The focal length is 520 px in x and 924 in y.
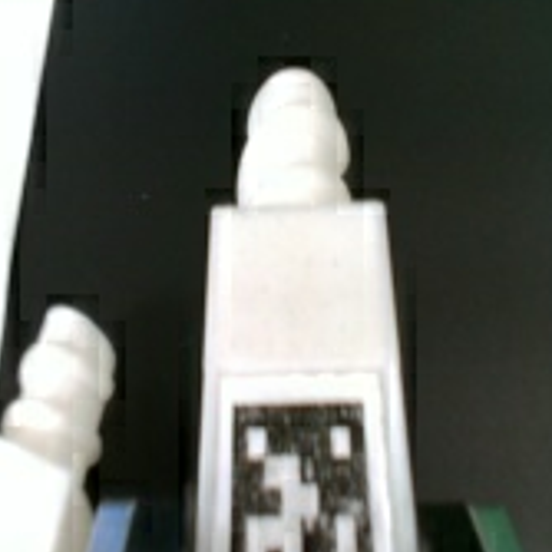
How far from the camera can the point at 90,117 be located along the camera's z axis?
0.191m

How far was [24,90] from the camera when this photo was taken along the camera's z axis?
0.195 meters

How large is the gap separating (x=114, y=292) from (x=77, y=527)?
2.12 inches

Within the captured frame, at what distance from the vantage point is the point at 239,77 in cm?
19.9

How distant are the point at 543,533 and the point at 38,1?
21.1 centimetres

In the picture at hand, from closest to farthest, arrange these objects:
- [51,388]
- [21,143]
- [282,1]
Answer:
1. [51,388]
2. [21,143]
3. [282,1]

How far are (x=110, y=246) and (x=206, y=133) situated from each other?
1.63 inches

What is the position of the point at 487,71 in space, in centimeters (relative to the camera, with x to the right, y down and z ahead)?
(8.1, -4.4, 20.2)

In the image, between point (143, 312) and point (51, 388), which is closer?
point (51, 388)

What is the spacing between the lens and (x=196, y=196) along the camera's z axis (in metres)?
0.180

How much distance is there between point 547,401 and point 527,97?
2.82 inches

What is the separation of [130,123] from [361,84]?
0.087 m

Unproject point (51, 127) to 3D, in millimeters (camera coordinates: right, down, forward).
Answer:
(-82, -31, 190)

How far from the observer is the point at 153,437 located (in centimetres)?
15.2

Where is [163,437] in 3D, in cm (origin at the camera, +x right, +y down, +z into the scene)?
(-3.3, 2.7, 15.2)

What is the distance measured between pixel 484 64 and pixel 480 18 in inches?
0.62

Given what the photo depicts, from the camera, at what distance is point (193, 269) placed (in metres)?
0.171

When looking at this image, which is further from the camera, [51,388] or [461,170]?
[461,170]

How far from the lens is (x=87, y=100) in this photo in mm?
194

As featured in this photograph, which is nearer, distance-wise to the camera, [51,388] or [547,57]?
[51,388]

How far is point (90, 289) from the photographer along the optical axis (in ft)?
0.551

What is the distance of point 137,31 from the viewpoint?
8.16 inches

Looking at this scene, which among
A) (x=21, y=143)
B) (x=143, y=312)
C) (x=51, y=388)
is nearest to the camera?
(x=51, y=388)
